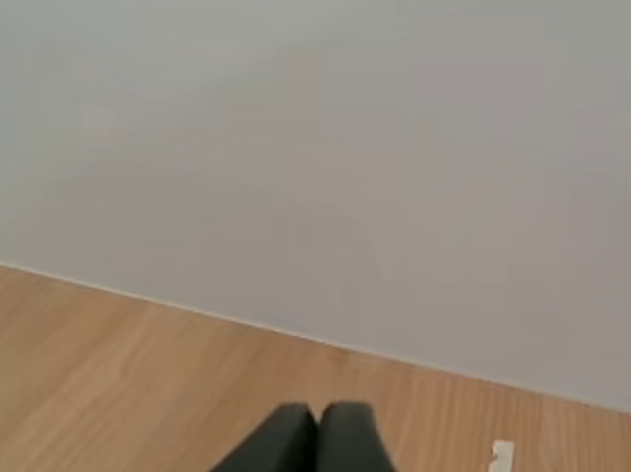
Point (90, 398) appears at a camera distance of four hundred seventy-three millimetres.
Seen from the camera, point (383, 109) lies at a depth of four hundred sixty-five millimetres.
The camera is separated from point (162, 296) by five hundred seventy millimetres.
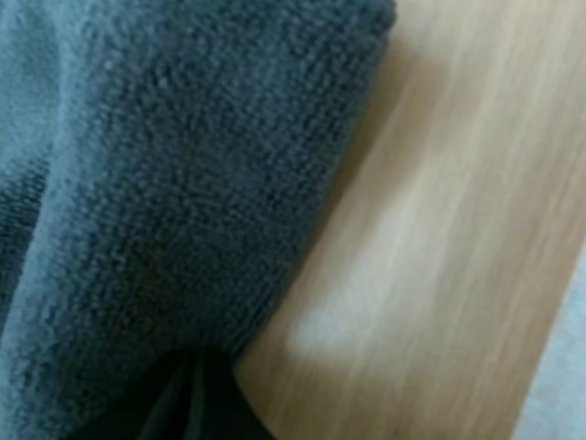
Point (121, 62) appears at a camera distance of eighty-nine millimetres.
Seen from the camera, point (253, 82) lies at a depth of ninety-two millimetres.
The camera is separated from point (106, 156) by ninety-two millimetres.
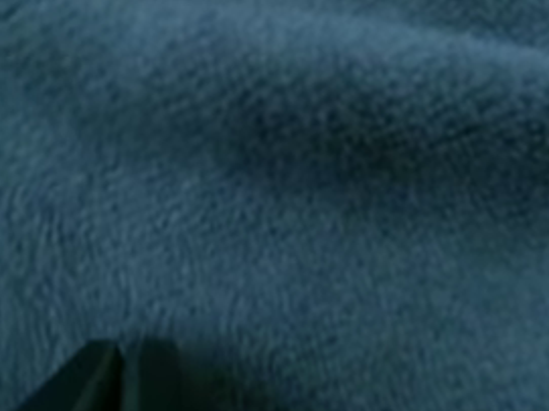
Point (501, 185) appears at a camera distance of one hundred twenty millimetres.
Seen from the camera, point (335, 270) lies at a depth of one hundred twenty-five millimetres.
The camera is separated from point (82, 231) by one hundred thirty-three millimetres.
